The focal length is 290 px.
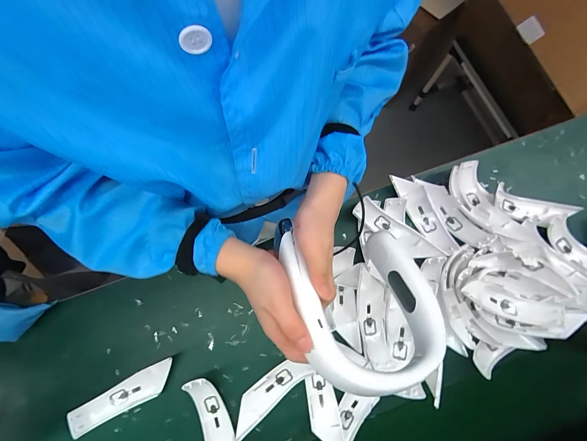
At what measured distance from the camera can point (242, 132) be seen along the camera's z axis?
9.63 inches

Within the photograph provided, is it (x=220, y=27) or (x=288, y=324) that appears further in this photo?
(x=288, y=324)

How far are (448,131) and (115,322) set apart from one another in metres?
1.60

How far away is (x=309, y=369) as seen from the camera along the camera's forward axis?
1.694ft

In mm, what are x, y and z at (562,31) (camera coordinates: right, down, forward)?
(665, -468, 744)

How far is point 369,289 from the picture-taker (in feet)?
1.80

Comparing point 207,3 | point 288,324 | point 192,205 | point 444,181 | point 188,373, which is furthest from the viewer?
point 444,181

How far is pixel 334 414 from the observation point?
504 millimetres

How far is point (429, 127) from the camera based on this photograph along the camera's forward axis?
1520 mm

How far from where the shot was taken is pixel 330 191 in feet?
0.99

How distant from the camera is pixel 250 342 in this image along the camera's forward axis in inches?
21.35

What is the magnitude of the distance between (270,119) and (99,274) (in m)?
1.20

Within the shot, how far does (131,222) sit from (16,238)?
1.35 metres

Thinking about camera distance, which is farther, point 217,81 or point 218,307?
point 218,307

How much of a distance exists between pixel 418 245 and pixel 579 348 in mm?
723

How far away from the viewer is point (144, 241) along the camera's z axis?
0.890ft

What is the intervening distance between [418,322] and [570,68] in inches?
32.51

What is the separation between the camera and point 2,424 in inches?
20.25

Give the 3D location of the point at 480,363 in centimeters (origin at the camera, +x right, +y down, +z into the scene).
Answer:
(33.0, 25.3, 51.7)

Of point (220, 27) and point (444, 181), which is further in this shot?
point (444, 181)

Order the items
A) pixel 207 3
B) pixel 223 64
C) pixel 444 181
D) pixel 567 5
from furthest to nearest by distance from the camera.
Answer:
pixel 567 5, pixel 444 181, pixel 223 64, pixel 207 3

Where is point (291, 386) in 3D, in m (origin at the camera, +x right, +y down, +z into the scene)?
(-0.005, 0.302, 0.521)

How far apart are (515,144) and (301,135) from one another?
611 mm
